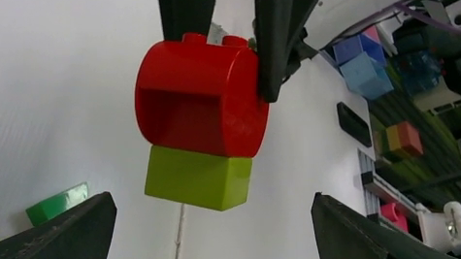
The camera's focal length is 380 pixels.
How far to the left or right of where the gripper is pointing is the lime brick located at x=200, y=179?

0.003 metres left

